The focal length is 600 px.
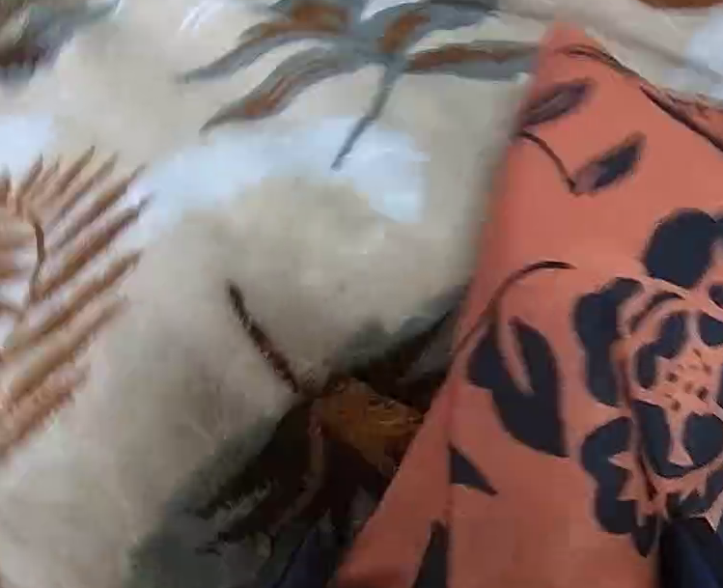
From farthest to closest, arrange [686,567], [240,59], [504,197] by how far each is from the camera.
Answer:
1. [240,59]
2. [504,197]
3. [686,567]

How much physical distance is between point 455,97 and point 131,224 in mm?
120

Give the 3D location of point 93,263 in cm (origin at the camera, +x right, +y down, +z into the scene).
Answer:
(-9.0, -1.3, 18.3)

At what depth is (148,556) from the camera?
0.394ft

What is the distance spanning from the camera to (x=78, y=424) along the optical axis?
14.5cm

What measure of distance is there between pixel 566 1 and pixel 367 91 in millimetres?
99

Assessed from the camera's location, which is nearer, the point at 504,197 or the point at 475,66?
the point at 504,197

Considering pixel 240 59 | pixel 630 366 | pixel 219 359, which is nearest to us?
pixel 630 366

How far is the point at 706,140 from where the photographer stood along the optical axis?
0.127m

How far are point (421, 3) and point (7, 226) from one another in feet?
0.670

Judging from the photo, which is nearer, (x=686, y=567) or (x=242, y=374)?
(x=686, y=567)

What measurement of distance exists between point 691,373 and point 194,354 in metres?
0.118

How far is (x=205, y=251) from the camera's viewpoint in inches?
6.81

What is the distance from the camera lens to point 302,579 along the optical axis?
0.093 meters

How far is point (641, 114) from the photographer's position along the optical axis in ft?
0.432

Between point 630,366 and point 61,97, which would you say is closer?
point 630,366

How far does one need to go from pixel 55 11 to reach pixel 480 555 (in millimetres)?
435

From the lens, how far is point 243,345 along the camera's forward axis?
15.0cm

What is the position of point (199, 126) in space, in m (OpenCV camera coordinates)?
(-0.064, -0.065, 0.217)

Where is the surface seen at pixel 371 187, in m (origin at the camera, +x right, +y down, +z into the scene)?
(0.002, -0.032, 0.178)

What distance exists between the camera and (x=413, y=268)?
0.521 feet

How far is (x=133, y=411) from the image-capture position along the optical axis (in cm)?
14.4

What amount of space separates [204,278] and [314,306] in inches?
1.42
